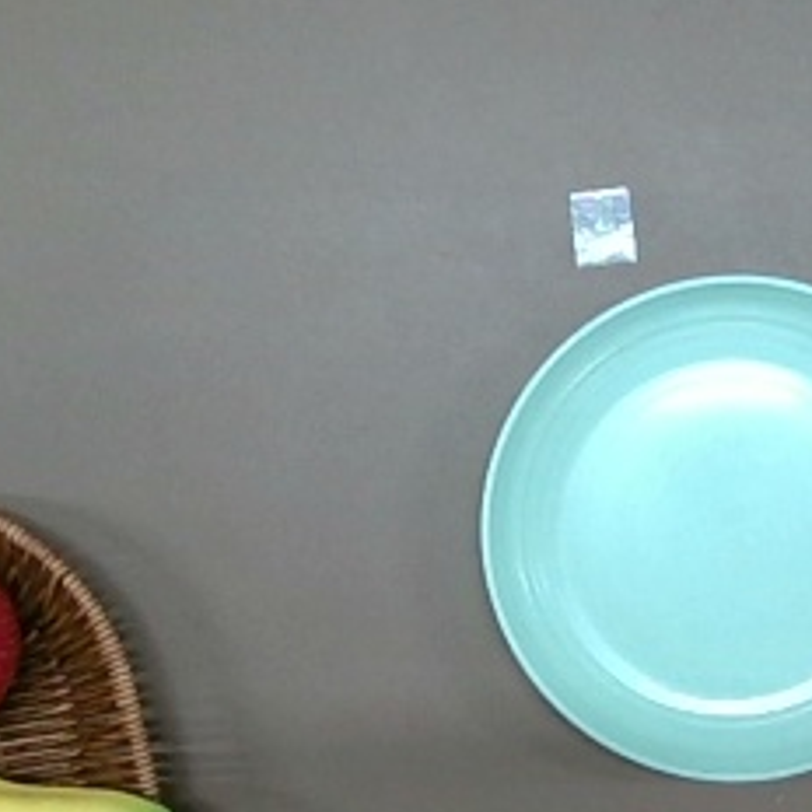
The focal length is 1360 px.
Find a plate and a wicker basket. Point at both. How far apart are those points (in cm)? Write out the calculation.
Plate: at (733, 498), depth: about 54.2 cm
Wicker basket: at (64, 726), depth: about 54.7 cm
Difference in the image plane: about 28.4 cm
Depth difference = 54.7 - 54.2 = 0.5 cm
Distance = sqrt(difference in the image plane^2 + depth difference^2) = sqrt(28.4^2 + 0.5^2) = 28.4 cm
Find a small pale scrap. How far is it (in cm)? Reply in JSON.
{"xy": [603, 215], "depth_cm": 54.2}
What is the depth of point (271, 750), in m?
0.560
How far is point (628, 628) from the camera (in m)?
0.545
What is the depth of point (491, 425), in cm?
54.9
